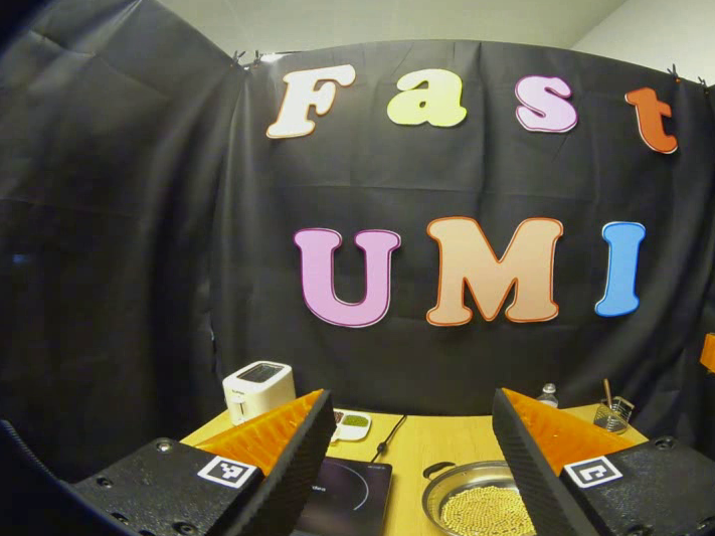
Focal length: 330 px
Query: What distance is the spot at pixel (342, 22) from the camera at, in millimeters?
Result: 1220 mm from the camera.
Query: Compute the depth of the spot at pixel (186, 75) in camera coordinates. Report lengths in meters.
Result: The spot at pixel (186, 75) sits about 0.779 m away.
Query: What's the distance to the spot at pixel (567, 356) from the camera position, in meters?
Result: Maybe 0.687 m.
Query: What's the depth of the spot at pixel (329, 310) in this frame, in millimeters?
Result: 866 mm or so.
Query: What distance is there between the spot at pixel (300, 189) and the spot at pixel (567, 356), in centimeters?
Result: Just about 90.8 cm.
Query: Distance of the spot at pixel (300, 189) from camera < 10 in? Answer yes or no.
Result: no
